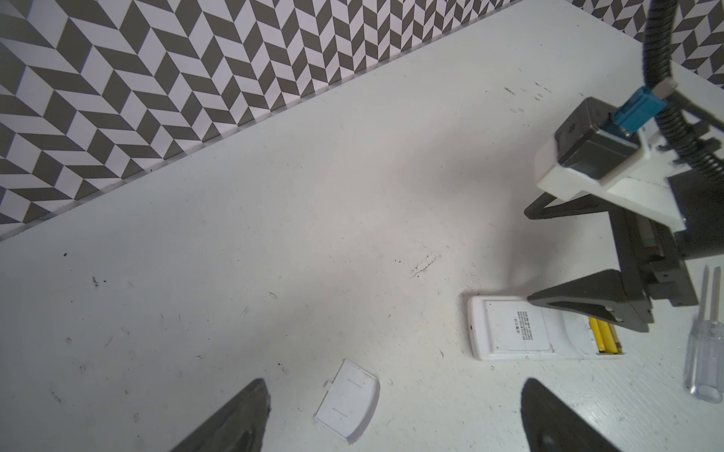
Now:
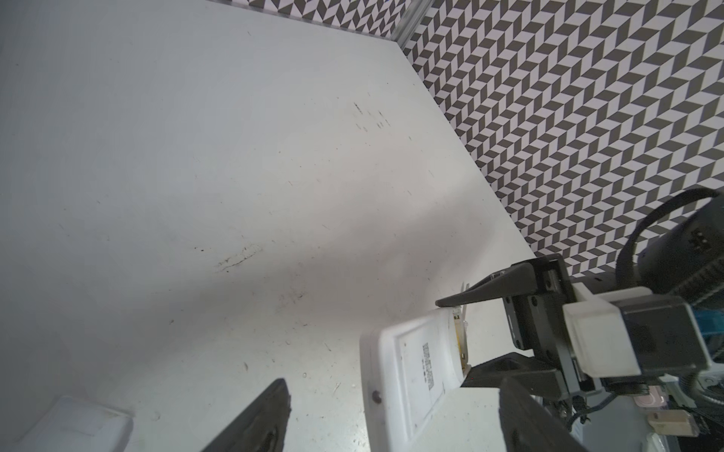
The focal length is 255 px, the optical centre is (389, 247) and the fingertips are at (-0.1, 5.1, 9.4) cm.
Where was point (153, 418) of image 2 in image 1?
[389, 383]
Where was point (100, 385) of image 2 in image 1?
[360, 357]
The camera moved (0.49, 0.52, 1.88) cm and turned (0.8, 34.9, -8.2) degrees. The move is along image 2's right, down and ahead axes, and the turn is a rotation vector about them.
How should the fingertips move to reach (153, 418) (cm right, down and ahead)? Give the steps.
Same point in image 1: (389, 383)
Lens distortion: small, but non-square pixels can throw off triangulation
Depth by eye ≈ 15.8 cm
Right of the camera ≈ -14.8 cm
Down from the camera ≈ 9.9 cm
From the fingertips = (right, down, depth) - fingertips = (-14.8, 9.9, 15.8) - (-0.1, 5.1, 9.4) = (-14.7, 4.8, 6.4) cm
If I closed now, would that point be between the fingertips? no
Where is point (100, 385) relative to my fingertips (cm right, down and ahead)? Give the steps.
Same point in image 1: (360, 357)
Lens distortion: small
Without the rotation = (360, 357) rotated by (-0.8, -34.9, 8.2) degrees = (138, 380)
Shift in x = 138 - 100 = 38 px
Pixels from centre = 138 - 389 = -251 px
Depth = (focal length · move right - pixels from centre · move ahead) / shift = (255 · 0.49 - (-251) · 1.88) / 38 = (124.95 - (-471.88)) / 38 = 596.83 / 38 = 15.7 cm
Right of the camera ≈ -17.9 cm
Down from the camera ≈ 7.9 cm
From the fingertips = (right, down, depth) - fingertips = (-17.9, 7.9, 15.7) - (-0.1, 5.1, 9.4) = (-17.8, 2.8, 6.3) cm
If I closed now, would that point be between the fingertips? no
